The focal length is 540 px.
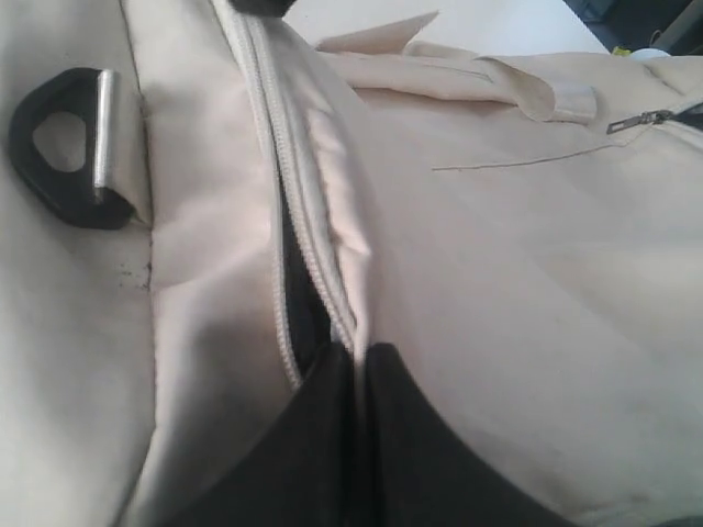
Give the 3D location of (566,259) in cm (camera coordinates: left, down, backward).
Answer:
(-12.1, 1.2, -30.3)

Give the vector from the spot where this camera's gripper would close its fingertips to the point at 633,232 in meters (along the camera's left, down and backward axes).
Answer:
(-0.171, -0.036, -0.212)

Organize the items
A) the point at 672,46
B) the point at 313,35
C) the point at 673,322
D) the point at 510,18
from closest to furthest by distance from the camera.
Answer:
the point at 673,322 < the point at 313,35 < the point at 510,18 < the point at 672,46

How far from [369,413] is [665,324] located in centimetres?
25.1

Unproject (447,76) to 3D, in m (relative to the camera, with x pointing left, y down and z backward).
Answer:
(-0.069, -0.114, -0.380)

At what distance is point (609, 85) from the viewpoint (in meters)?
0.41

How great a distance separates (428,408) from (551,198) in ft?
0.93

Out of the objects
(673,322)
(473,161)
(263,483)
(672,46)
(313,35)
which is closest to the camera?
(263,483)

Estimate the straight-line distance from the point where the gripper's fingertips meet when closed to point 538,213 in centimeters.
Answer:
24.3

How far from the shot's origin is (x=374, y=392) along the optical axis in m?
0.09

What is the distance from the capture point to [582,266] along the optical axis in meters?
0.30

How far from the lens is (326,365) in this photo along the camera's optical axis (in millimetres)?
104

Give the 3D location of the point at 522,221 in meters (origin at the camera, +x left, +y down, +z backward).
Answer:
(-0.101, -0.010, -0.318)

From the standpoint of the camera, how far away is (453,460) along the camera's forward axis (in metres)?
0.07

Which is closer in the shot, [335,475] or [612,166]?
[335,475]

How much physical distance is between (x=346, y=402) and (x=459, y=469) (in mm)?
30

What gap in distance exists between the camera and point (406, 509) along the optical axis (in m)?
0.06

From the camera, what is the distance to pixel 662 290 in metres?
0.30

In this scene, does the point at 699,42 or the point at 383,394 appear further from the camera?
the point at 699,42

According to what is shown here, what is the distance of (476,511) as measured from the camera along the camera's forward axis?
6.2 centimetres

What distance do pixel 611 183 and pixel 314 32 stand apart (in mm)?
282

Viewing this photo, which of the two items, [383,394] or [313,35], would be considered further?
[313,35]

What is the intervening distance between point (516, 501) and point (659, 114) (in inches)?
15.70

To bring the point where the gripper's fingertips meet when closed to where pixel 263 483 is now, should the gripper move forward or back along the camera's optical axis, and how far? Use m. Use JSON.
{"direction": "back", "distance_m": 0.051}

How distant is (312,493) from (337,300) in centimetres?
5.2

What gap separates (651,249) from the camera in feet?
1.05
